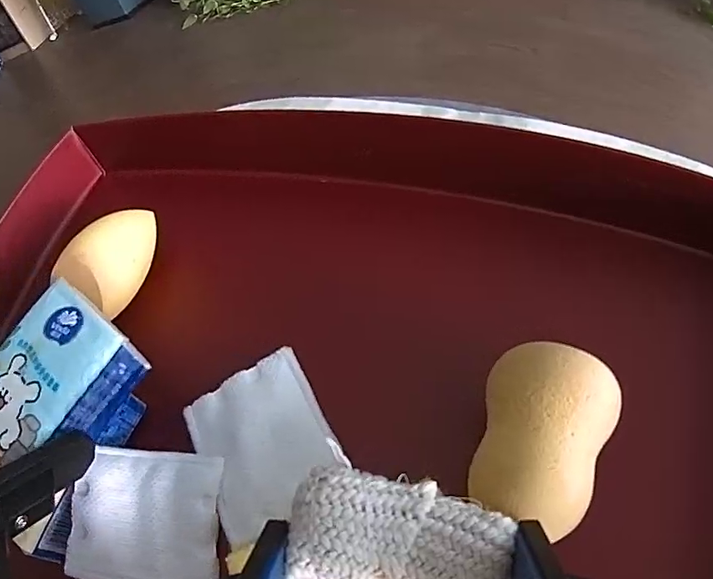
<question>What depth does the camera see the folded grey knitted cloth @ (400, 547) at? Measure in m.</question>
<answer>Approximately 0.100 meters</answer>
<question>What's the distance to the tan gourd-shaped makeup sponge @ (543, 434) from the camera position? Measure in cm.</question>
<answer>Approximately 11.8 centimeters</answer>
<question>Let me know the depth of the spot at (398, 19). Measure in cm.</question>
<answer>Approximately 125.1 centimeters</answer>
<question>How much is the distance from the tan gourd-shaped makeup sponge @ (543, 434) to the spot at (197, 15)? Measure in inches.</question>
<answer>Approximately 73.1 inches</answer>
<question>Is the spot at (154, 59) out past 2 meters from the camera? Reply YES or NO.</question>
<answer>NO</answer>
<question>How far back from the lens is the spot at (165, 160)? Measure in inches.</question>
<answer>Approximately 10.2 inches</answer>
